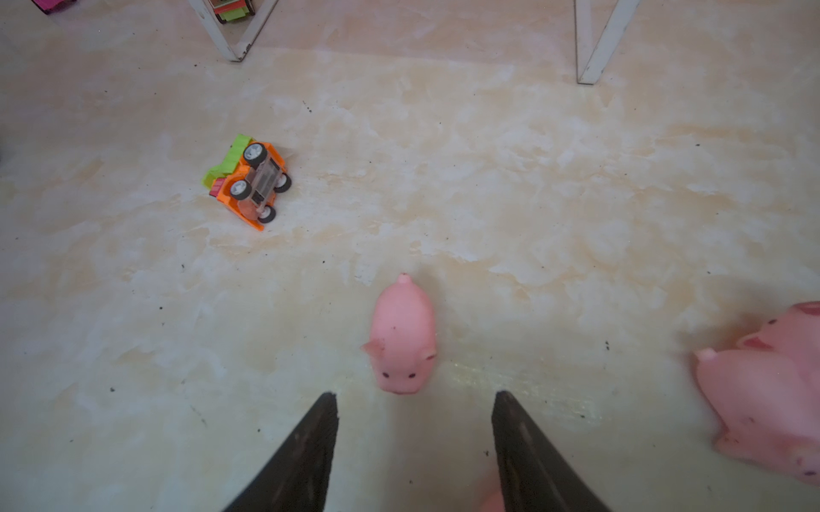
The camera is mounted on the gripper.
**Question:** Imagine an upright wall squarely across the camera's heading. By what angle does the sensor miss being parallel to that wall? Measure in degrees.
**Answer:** 68 degrees

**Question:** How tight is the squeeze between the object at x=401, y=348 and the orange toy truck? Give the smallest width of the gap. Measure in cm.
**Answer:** 8.9cm

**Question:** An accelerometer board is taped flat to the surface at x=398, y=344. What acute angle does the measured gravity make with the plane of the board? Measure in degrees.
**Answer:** 88 degrees

